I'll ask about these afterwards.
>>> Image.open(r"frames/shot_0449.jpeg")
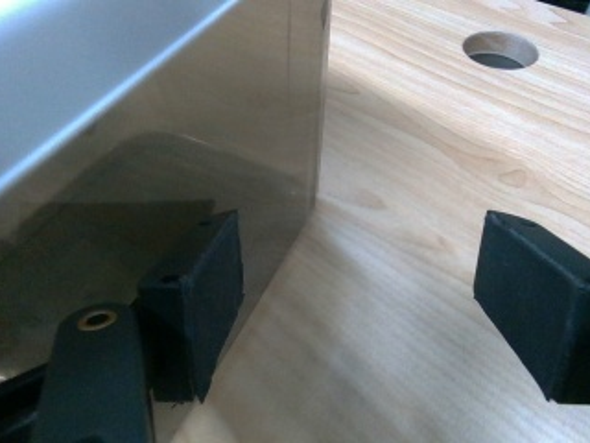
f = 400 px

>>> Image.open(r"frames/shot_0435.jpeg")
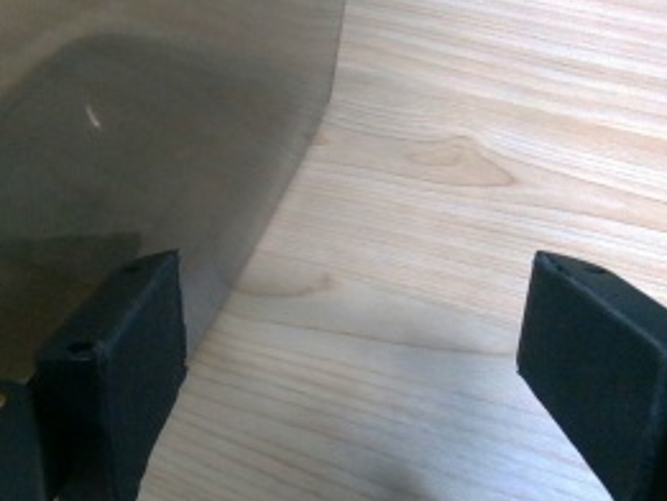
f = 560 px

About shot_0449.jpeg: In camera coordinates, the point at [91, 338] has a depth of 6.3 centimeters.
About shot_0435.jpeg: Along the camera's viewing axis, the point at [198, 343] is 15.2 centimeters out.
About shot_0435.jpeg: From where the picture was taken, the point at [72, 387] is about 6.5 centimeters away.
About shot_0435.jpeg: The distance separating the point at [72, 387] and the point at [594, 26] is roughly 26.8 centimeters.
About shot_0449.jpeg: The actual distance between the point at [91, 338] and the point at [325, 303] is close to 10.8 centimeters.
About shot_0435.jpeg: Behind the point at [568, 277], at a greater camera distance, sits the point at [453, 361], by 6.1 centimeters.
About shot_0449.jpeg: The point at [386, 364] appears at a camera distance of 14.4 centimeters.
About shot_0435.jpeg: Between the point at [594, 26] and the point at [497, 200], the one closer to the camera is the point at [497, 200].
